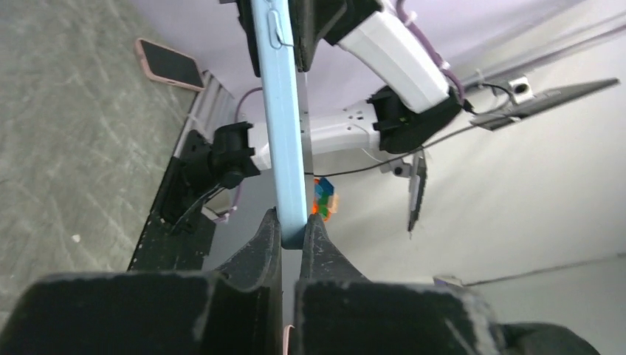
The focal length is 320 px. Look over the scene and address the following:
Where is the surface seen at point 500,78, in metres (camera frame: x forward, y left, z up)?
(0.706, -0.420, 0.225)

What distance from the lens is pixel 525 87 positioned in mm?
696

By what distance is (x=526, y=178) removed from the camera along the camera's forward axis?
1.342 m

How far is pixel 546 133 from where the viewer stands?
1.125 meters

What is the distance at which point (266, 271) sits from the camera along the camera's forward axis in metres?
0.080

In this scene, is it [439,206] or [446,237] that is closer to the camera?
[439,206]

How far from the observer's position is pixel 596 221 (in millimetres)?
1666

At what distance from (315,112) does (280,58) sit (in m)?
0.714

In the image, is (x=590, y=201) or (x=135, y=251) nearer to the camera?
(x=135, y=251)

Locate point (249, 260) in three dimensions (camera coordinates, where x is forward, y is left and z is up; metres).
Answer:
(0.087, 0.017, -0.022)

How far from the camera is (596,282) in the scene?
2028 mm

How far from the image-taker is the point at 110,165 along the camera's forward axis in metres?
0.438

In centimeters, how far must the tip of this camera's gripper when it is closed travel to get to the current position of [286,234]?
4.0

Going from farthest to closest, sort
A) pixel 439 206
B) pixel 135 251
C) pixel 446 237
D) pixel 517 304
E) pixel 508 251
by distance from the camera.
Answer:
pixel 517 304, pixel 508 251, pixel 446 237, pixel 439 206, pixel 135 251

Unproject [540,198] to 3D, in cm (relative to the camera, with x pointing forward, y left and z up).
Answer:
(146.4, -106.1, -8.8)

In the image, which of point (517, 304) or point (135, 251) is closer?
point (135, 251)

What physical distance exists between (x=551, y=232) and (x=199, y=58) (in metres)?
1.971

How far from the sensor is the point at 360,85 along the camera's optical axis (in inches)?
29.80

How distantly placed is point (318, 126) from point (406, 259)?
1691 millimetres

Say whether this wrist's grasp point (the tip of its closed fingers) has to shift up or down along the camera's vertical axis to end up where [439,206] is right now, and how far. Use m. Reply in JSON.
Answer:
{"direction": "down", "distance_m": 0.110}

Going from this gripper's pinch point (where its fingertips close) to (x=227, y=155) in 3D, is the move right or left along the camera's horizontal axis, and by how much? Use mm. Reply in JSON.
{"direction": "left", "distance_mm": 122}

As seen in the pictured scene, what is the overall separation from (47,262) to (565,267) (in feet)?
9.043

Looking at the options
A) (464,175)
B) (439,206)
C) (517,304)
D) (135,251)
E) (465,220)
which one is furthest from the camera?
(517,304)

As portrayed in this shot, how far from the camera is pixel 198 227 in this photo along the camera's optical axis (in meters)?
0.545

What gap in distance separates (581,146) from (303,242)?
1498mm

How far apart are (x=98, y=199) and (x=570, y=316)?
2624mm

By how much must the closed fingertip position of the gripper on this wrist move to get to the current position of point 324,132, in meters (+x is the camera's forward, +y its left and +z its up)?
(0.311, -0.024, 0.085)
